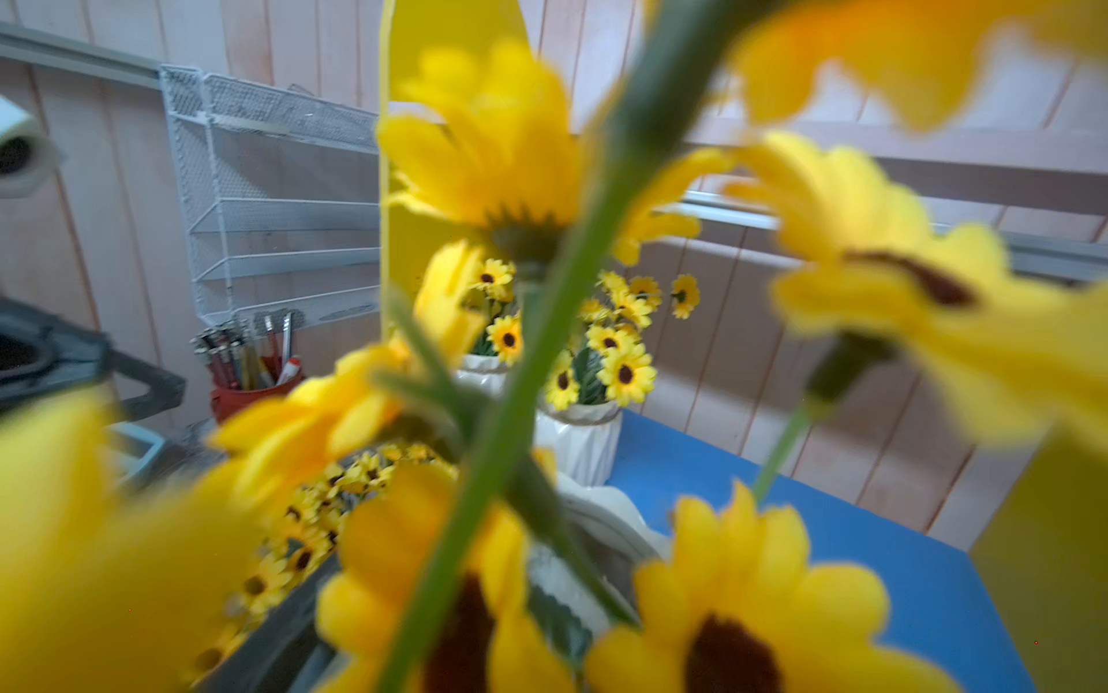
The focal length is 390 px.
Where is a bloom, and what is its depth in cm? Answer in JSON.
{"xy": [629, 373], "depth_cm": 25.2}
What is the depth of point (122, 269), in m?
0.51
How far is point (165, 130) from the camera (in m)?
0.51
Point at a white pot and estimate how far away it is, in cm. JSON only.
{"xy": [579, 431], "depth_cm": 30.8}
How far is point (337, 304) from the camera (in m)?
0.64
